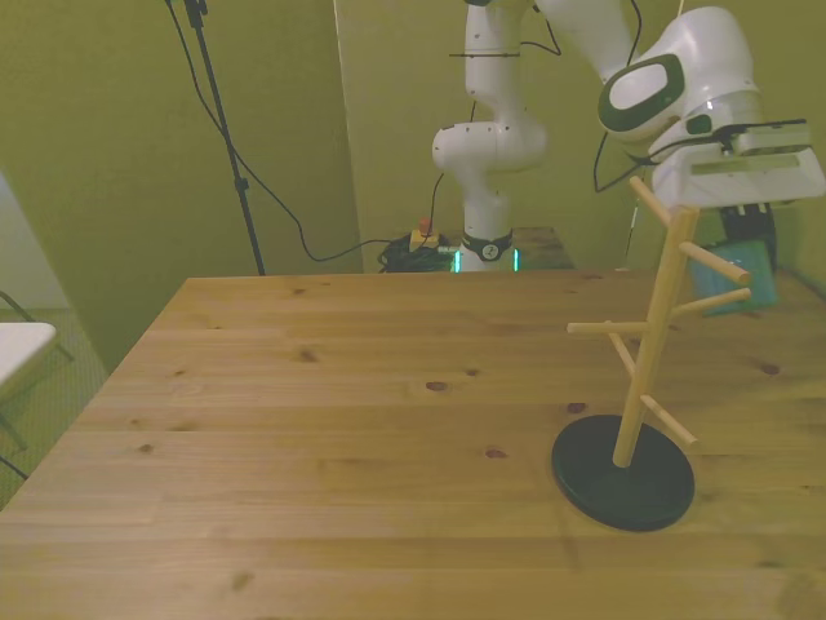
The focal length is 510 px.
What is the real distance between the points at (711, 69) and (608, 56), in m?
0.22
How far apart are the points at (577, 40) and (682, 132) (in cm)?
29.5
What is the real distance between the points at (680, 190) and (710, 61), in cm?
16.7
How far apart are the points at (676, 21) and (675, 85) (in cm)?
9.2
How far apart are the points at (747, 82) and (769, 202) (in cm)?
14.2
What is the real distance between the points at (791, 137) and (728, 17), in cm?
16.3
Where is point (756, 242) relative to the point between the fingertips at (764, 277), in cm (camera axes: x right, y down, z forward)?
-1.2, -4.0, -0.4
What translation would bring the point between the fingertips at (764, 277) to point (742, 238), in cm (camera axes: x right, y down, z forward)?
-2.1, -4.6, 0.6
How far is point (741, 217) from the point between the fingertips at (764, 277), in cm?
7.4
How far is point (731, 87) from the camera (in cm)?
58.8
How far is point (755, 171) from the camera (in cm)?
59.3
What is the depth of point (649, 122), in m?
0.65
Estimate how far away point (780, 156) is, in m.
0.60
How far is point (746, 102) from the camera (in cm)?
58.1
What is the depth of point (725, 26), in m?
0.60
